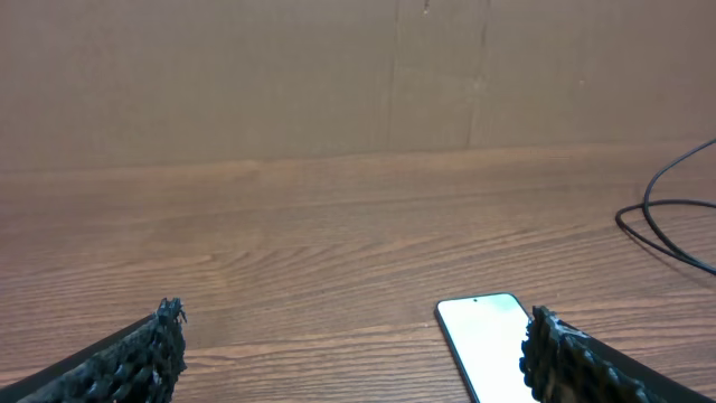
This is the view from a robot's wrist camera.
What depth does the camera see the spot at pixel (636, 18) at? Roughly is fine.
59 cm
So how far away from us is the spot at pixel (309, 335) in this picture? Roughly is fine.
30 cm
Estimate the true distance between the spot at pixel (166, 76) and the spot at pixel (600, 132). Roughly is fine.
76 cm
